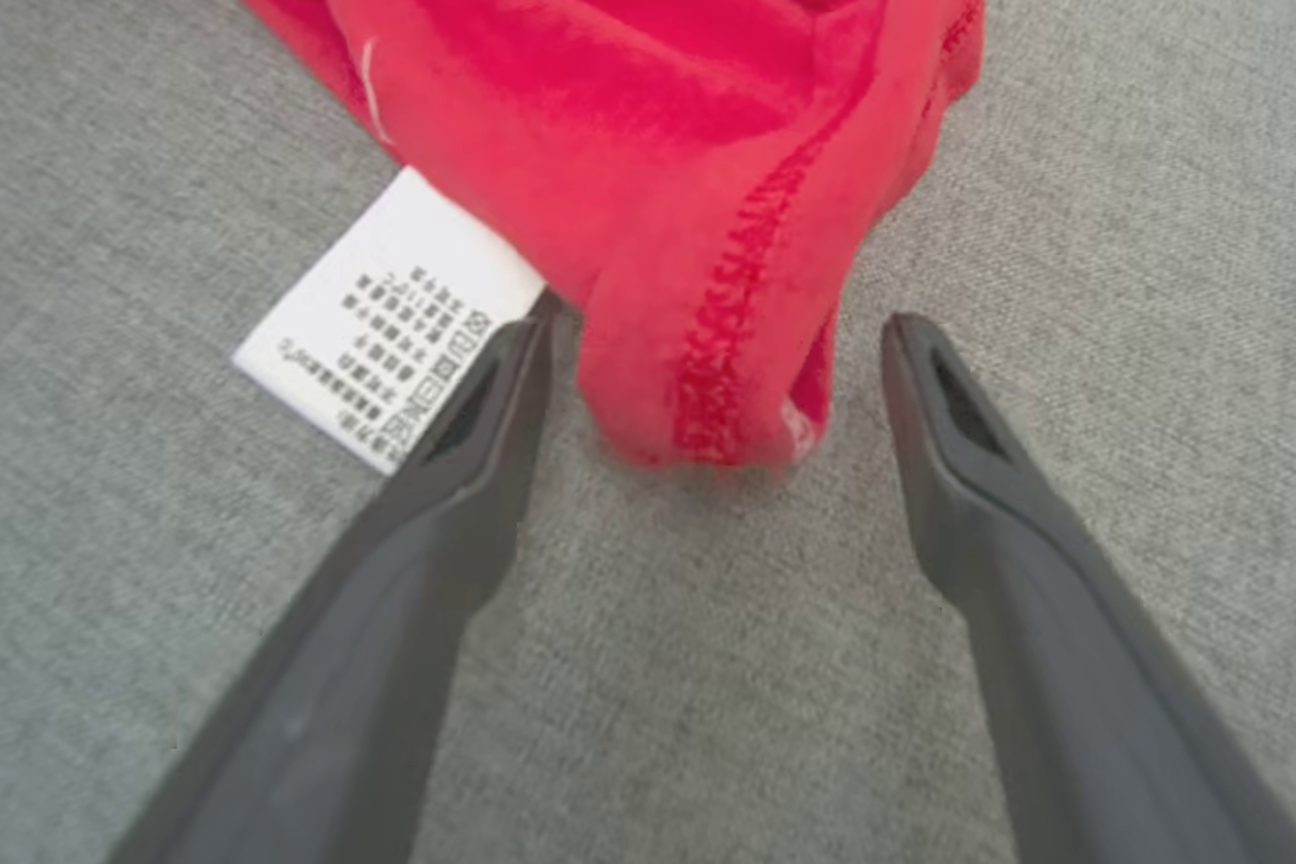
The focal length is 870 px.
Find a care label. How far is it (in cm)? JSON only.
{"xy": [392, 314], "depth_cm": 11.7}
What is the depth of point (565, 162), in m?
0.125
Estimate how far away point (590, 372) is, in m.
0.103
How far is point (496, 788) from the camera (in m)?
0.095
